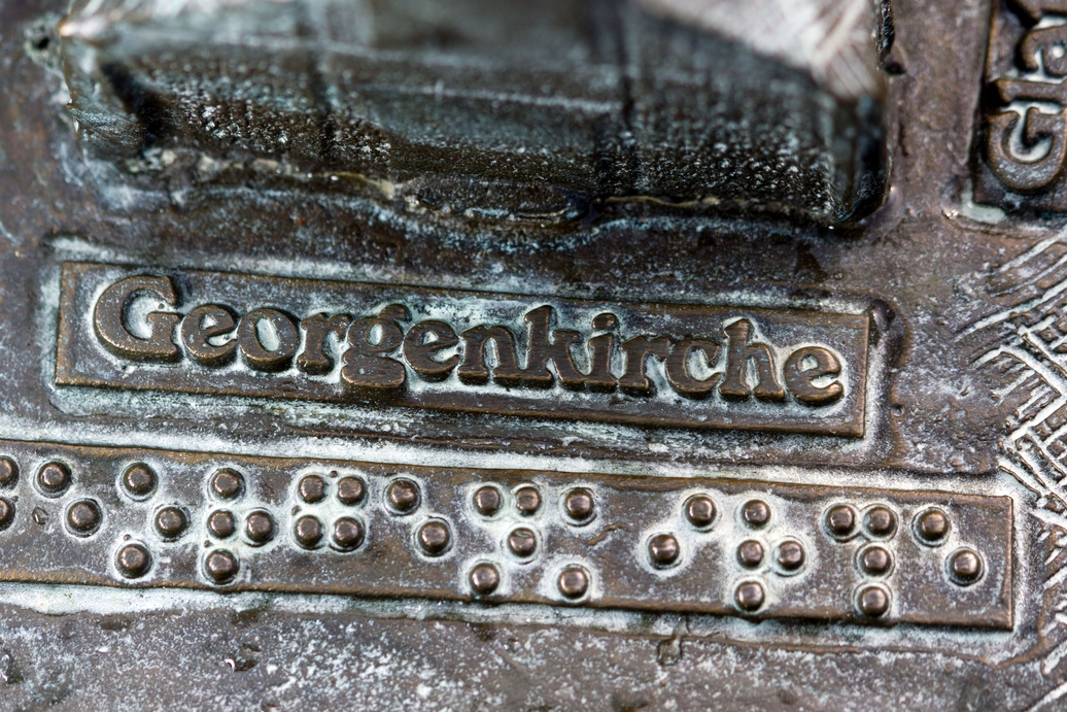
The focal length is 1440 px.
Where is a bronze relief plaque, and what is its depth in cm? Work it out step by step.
Location: (462, 347)
Edges: (62, 323), (863, 377)
Span in pixels = √((863 - 62)² + (377 - 323)²) = 803 px
Physical span ≈ 5.6 cm
Distance from the camera = focal length · physical span / span in pixels = 1440 · 5.6 / 803 = 10.0 cm
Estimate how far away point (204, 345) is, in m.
0.100
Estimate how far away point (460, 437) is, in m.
0.100
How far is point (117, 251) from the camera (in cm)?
10.2
